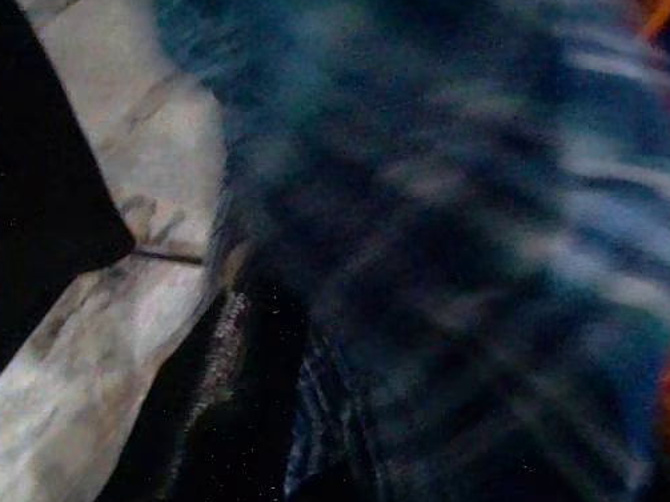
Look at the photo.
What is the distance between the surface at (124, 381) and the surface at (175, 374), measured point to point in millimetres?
Close to 738 mm.
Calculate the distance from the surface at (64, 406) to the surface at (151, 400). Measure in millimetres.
Close to 750 mm.
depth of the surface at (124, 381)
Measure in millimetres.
Looks like 737 mm.
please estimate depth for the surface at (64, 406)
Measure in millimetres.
That's 713 mm.
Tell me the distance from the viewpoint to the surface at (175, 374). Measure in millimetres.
The depth is 68 mm.
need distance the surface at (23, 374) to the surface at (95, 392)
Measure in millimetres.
Roughly 97 mm in a straight line.
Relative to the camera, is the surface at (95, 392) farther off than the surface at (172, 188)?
No
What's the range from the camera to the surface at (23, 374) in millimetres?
Roughly 724 mm from the viewpoint.
